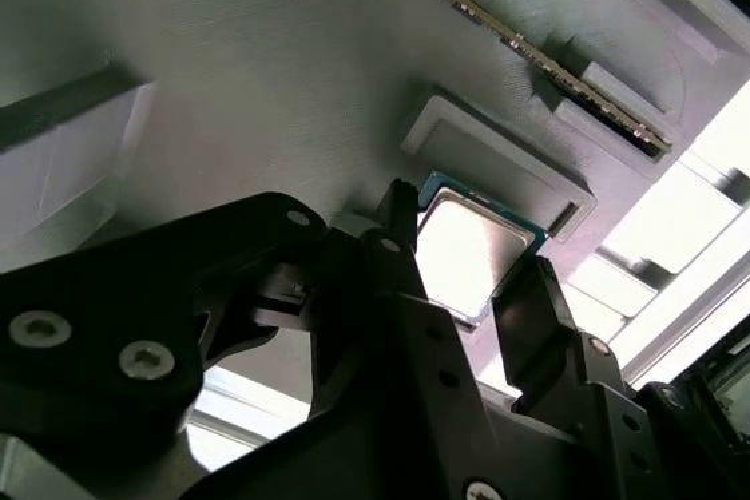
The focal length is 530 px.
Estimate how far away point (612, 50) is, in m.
0.143
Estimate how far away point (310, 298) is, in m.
0.112
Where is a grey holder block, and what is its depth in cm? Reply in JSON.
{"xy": [459, 143], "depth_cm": 14.7}
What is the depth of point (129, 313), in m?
0.073
